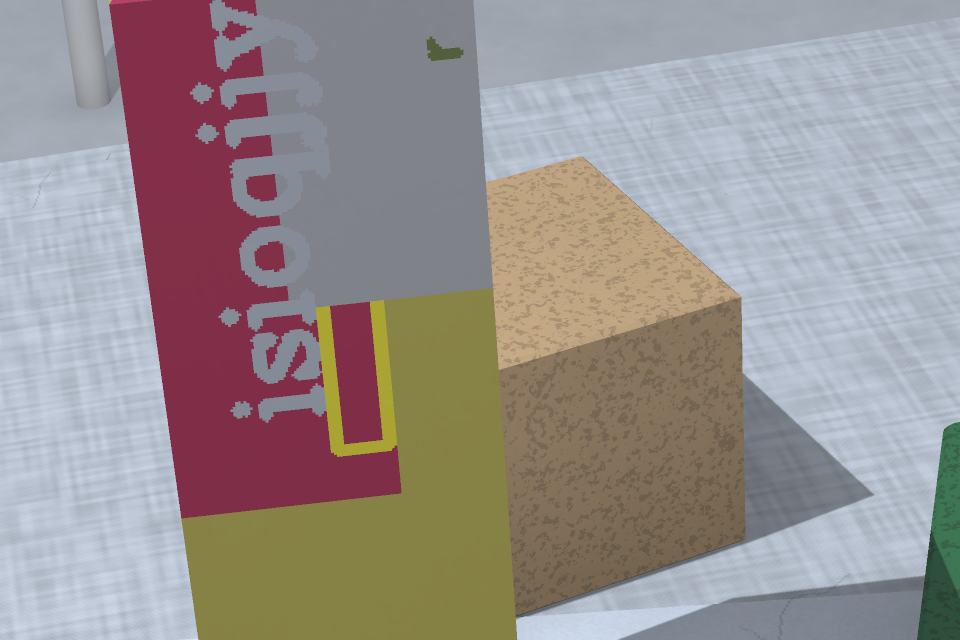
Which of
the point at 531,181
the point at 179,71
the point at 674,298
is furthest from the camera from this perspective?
the point at 531,181

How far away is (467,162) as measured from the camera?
32.7cm

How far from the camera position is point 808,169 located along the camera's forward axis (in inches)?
25.98

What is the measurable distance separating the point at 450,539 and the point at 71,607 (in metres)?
0.193

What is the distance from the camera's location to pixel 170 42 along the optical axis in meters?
0.316

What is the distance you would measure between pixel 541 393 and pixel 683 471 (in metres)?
0.038

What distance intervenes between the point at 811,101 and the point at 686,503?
0.191 m

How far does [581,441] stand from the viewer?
1.663 feet

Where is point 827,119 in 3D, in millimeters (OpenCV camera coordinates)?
(83, -48, 681)

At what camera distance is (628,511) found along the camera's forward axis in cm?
51.9

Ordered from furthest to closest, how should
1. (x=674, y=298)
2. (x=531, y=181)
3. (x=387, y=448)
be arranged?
(x=531, y=181) → (x=674, y=298) → (x=387, y=448)

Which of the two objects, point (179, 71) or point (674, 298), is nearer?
point (179, 71)

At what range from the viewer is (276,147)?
32.4 centimetres

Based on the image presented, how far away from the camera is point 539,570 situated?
0.516 meters

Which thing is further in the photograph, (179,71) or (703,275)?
(703,275)

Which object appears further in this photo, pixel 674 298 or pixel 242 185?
pixel 674 298

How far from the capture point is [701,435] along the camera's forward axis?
518 mm

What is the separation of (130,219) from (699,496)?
0.189m

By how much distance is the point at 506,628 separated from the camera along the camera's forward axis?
0.362 meters

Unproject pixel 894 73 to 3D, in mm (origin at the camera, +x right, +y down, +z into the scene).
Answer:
(101, -60, 699)

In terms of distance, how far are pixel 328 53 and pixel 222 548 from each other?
0.222 ft

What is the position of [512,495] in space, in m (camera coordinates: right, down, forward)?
(0.006, 0.031, 0.506)

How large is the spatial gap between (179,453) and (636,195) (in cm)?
32.2
